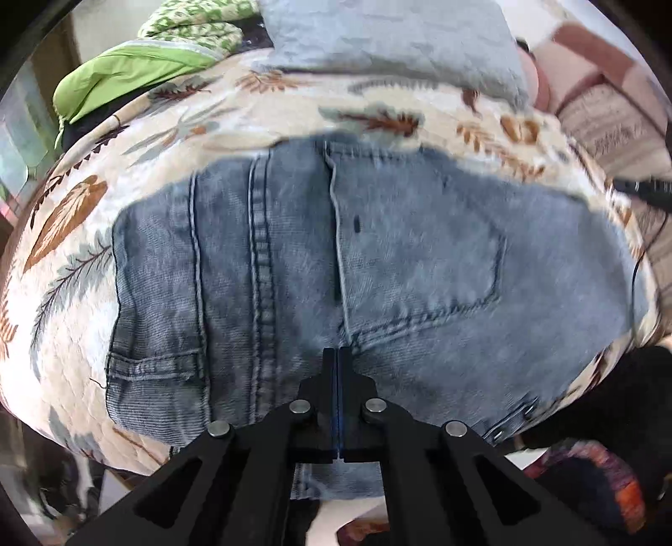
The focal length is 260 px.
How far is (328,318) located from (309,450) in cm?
6.2

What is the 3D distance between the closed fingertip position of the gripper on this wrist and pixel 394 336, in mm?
33

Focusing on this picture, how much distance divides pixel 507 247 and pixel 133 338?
244mm

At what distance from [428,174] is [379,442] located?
15.6 centimetres

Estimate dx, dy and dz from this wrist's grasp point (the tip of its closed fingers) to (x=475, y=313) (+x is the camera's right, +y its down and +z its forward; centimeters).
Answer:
(8.1, -2.1, 0.1)

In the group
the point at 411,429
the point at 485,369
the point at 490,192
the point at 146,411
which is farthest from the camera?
the point at 490,192

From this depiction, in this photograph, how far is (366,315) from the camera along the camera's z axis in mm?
118

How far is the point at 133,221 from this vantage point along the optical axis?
0.119 m

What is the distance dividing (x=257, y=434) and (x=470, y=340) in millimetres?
117

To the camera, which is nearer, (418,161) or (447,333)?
(447,333)

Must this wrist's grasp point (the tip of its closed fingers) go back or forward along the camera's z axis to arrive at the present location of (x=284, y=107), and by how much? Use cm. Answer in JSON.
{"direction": "forward", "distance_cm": 12.8}

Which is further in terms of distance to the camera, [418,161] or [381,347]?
[418,161]

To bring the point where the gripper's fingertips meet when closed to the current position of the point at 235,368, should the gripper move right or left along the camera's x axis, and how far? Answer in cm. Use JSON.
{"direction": "left", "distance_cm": 4.4}

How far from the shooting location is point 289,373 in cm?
10.8

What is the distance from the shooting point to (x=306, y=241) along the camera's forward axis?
4.73 inches

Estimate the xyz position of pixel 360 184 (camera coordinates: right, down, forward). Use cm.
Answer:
(1.4, -5.7, 13.2)

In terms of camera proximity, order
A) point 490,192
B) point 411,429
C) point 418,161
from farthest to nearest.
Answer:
point 490,192
point 418,161
point 411,429

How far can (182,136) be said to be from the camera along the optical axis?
8.92 inches

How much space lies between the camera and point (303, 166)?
12.8 cm

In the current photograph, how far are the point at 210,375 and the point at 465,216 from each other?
174 millimetres

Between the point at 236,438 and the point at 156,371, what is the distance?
7.0 centimetres

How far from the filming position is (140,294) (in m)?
0.111

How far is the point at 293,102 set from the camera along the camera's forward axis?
10.53 inches

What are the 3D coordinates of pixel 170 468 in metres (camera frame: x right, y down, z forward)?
(-0.043, 0.047, 0.045)

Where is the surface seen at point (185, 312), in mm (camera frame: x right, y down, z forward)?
(-72, 11, 108)

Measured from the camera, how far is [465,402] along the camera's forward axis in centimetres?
11.5

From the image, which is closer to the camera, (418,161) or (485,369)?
(485,369)
